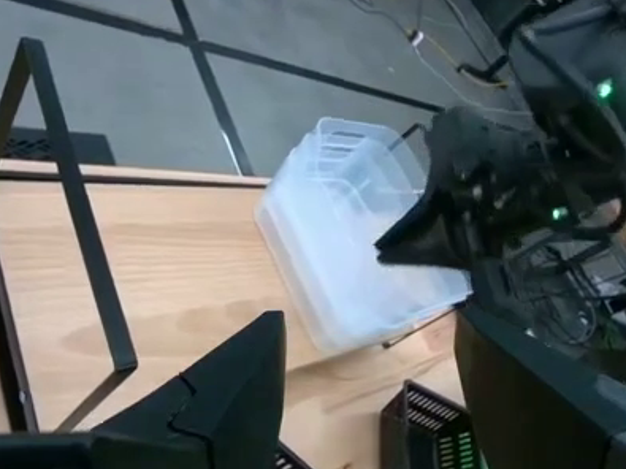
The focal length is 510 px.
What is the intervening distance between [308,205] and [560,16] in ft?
0.907

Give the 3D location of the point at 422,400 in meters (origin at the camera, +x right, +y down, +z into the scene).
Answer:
(0.119, 0.180, 0.551)

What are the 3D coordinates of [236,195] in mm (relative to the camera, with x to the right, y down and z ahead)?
(-79, -40, 539)

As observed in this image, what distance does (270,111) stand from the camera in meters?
2.285

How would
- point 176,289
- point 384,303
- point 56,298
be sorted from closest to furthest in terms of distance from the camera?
point 56,298 < point 176,289 < point 384,303

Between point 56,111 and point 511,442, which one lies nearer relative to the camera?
point 511,442

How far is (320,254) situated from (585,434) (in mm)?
426

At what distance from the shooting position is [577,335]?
2670 millimetres

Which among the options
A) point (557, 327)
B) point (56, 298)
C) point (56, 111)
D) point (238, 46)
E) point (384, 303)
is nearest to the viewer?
point (56, 111)

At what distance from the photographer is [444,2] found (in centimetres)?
518.0

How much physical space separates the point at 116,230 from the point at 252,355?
378 millimetres

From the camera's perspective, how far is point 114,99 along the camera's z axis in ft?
5.748

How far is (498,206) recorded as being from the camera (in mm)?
333

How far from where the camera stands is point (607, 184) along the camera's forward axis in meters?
0.310

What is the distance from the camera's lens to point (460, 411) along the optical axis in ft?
1.855

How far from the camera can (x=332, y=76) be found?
9.312ft

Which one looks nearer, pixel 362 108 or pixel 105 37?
pixel 105 37

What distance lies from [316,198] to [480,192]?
0.649ft

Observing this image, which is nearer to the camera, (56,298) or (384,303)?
(56,298)

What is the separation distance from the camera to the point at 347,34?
3.301 meters

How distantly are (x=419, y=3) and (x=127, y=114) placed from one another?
3.753m

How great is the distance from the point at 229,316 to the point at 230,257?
6.3cm

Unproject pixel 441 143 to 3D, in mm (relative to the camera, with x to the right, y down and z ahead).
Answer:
(84, -59, 334)
